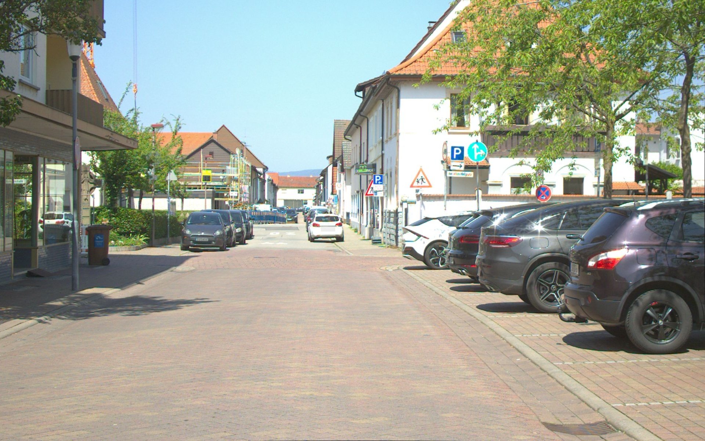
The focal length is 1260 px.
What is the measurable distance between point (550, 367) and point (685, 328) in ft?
5.47

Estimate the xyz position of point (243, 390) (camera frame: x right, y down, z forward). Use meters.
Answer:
(-0.89, 1.45, 10.51)

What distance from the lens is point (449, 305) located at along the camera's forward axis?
20564 mm

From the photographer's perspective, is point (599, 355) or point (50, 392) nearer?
point (50, 392)

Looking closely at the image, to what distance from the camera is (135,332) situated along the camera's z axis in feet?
51.1

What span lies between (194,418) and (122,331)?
7.05 meters

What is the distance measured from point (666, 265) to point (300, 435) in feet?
19.1

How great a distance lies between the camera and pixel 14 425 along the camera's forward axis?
8849 millimetres

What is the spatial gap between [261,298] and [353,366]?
9.05 m

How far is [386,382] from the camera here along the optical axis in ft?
36.9

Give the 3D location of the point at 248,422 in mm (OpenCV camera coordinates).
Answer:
(-722, 1448, 8885)

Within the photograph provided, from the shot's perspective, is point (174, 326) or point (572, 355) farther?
point (174, 326)

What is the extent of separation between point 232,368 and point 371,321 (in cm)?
530

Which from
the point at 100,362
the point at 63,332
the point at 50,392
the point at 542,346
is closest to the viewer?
the point at 50,392

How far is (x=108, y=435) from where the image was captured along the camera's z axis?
8.35 meters

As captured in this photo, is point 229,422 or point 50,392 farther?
point 50,392

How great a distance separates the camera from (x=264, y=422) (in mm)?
8777

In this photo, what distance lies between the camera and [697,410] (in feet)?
32.3

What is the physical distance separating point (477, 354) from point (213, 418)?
16.6ft

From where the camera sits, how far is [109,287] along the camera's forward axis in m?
23.8

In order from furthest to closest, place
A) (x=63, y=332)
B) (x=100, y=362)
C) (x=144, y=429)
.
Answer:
(x=63, y=332)
(x=100, y=362)
(x=144, y=429)

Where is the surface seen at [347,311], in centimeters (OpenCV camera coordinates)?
(-3, 139, 1849)

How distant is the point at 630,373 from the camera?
39.3ft
